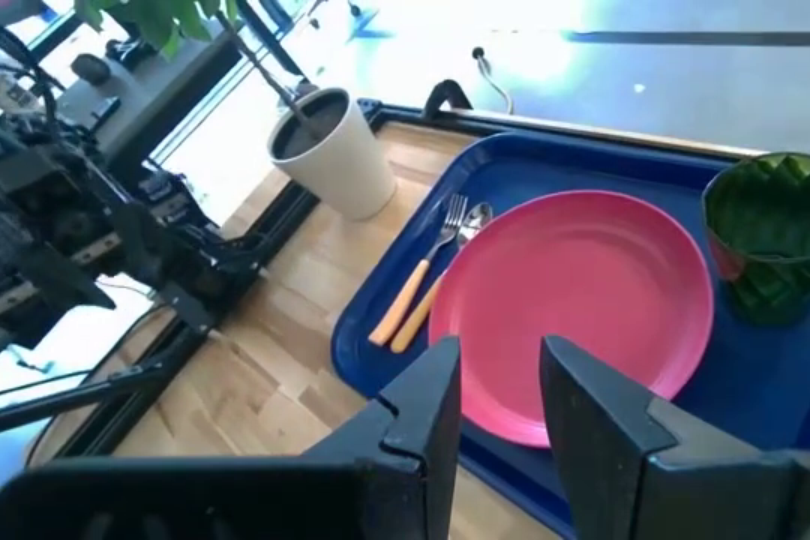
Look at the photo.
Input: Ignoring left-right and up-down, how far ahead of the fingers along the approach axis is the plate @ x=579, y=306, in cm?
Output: 31.8 cm
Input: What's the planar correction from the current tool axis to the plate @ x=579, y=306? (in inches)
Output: right 4.0 in, down 5.3 in
